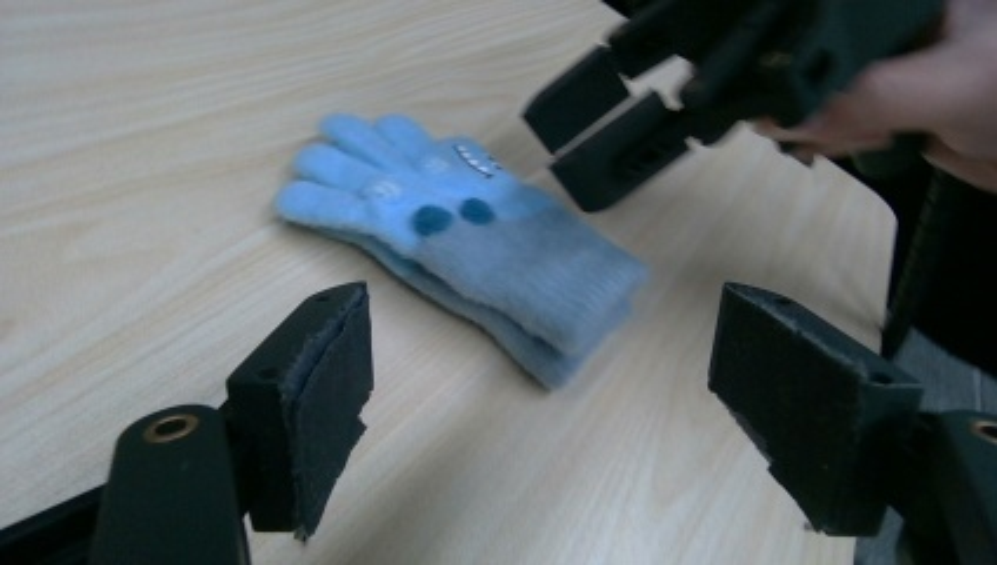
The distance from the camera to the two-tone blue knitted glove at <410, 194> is 7.2in.
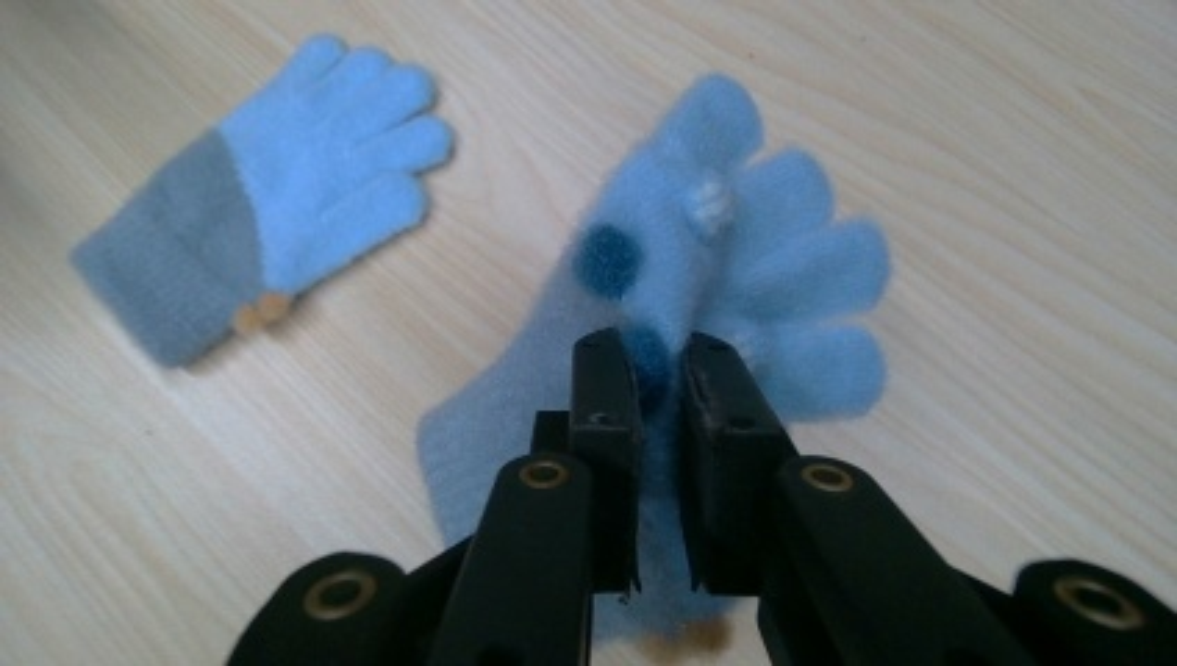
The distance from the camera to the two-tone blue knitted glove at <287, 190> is 8.4in.
